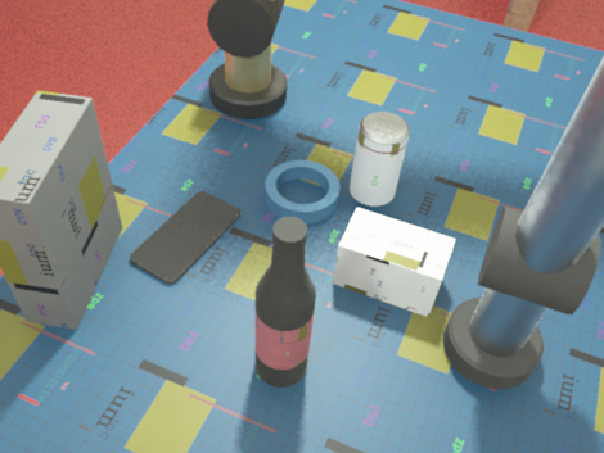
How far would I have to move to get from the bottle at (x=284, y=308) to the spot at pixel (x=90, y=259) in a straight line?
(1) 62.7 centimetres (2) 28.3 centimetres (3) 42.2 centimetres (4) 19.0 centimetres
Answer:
2
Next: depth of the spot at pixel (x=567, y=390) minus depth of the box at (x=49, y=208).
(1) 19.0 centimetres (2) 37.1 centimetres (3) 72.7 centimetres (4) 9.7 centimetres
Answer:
4
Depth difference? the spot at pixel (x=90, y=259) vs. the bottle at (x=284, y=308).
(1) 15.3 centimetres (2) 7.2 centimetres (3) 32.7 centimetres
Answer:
1
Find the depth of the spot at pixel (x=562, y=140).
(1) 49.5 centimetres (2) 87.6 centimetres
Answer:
1
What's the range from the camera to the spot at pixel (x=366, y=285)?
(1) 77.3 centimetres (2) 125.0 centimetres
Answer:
1
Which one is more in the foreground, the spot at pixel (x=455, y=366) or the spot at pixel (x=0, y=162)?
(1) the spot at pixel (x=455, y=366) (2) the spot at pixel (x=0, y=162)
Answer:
2
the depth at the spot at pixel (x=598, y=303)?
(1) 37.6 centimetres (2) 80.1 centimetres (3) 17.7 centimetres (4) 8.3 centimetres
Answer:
2
